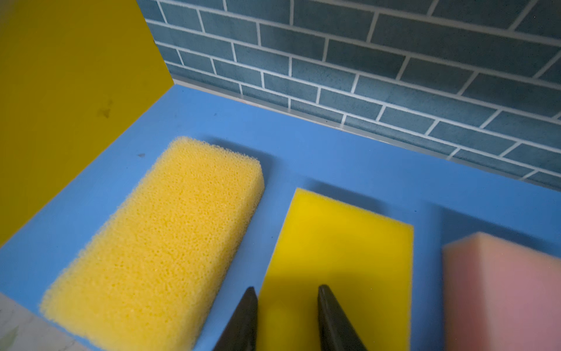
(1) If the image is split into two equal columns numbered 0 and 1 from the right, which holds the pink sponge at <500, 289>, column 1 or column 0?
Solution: Column 0
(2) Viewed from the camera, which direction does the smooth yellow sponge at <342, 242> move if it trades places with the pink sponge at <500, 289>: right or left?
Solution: Right
